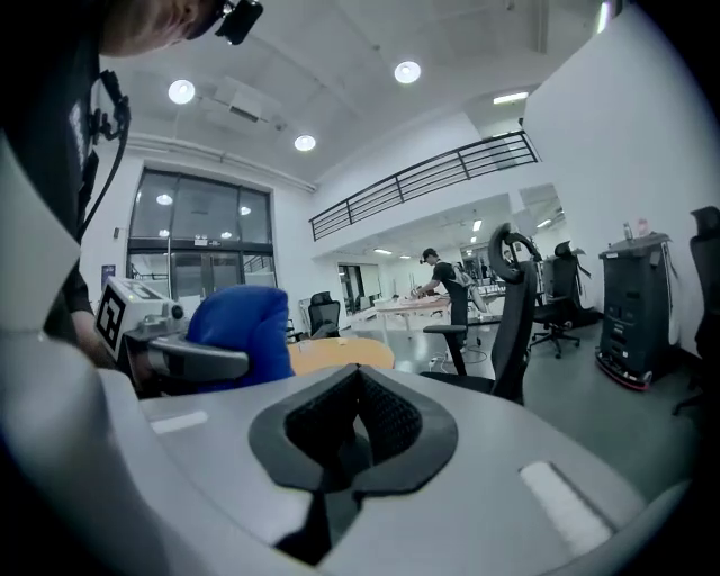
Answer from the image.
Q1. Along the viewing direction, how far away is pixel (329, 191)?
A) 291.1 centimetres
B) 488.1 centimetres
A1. B

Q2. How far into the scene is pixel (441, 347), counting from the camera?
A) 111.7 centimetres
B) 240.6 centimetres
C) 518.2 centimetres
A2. B

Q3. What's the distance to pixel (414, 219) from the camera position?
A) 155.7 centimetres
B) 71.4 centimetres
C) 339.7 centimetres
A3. C

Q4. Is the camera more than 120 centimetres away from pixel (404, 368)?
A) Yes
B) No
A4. A

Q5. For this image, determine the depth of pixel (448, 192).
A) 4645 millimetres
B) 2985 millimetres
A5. B

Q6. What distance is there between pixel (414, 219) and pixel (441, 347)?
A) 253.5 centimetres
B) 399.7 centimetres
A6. A

